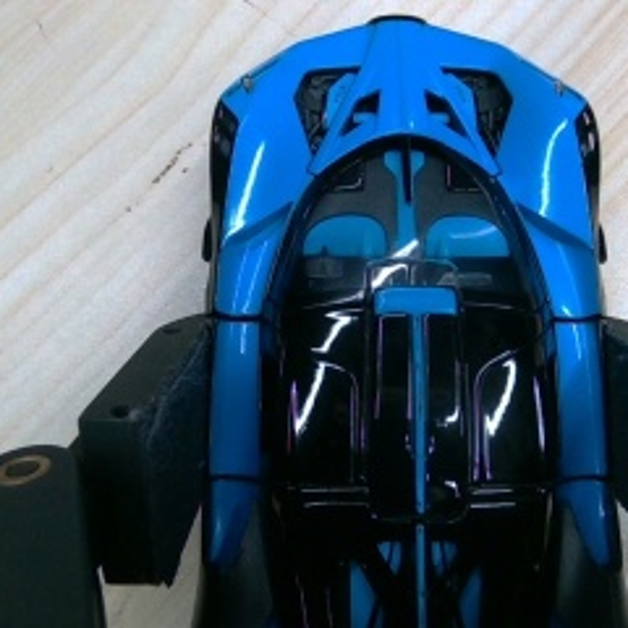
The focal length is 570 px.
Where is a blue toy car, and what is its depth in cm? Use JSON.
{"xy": [406, 249], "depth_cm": 8.4}
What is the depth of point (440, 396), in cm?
7.6
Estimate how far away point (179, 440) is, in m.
0.071
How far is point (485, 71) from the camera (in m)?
0.094
